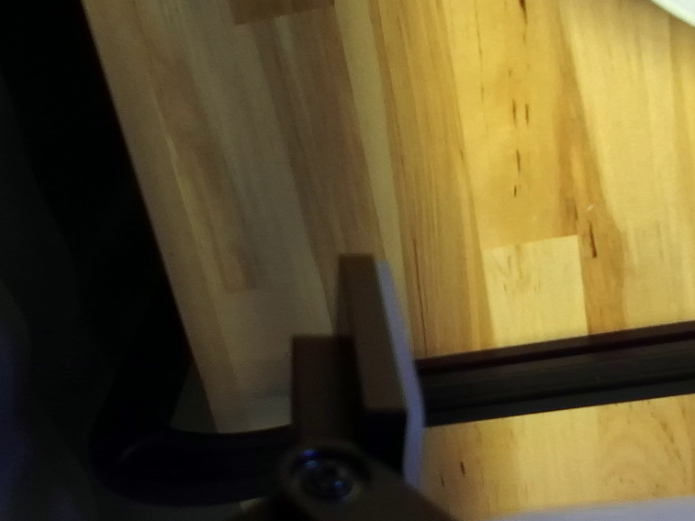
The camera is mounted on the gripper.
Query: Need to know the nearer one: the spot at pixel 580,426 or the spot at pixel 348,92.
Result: the spot at pixel 348,92
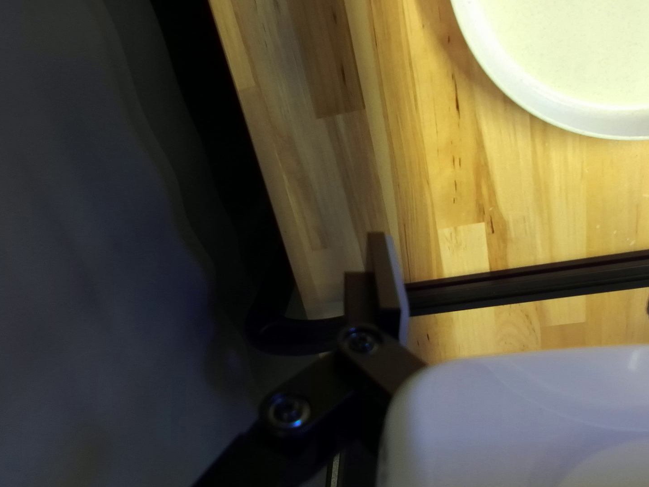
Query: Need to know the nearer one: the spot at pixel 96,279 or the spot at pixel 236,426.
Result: the spot at pixel 96,279
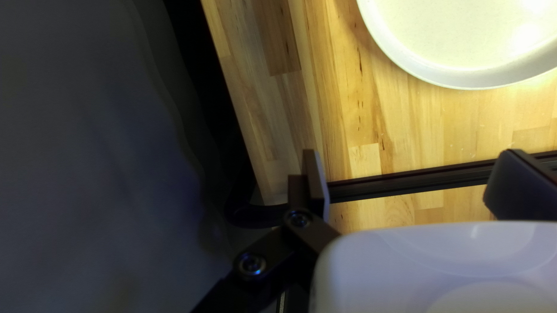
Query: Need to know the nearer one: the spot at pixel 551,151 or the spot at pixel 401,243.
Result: the spot at pixel 401,243
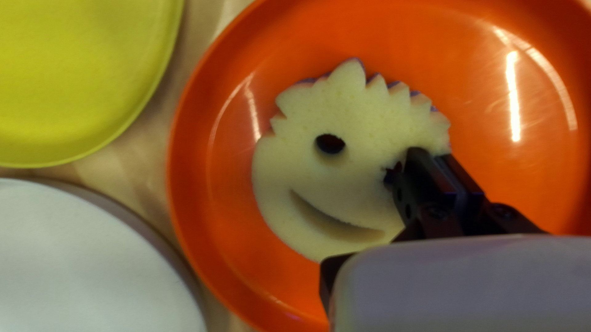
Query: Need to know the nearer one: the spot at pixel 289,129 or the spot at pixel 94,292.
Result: the spot at pixel 289,129
